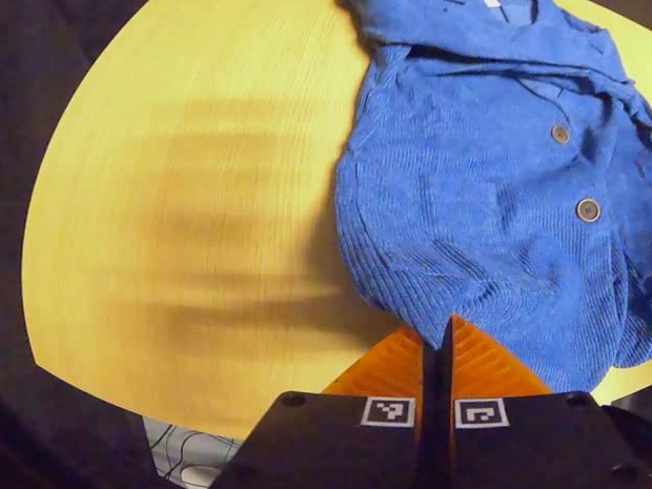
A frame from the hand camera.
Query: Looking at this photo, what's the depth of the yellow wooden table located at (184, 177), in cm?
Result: 31.3 cm
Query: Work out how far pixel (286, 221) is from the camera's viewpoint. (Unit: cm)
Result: 29.2 cm
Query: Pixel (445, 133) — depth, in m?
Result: 0.285 m
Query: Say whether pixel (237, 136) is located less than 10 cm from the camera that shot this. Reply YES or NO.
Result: NO
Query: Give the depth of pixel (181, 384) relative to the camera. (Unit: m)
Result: 0.275 m
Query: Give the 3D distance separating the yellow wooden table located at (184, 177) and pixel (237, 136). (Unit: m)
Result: 0.070 m
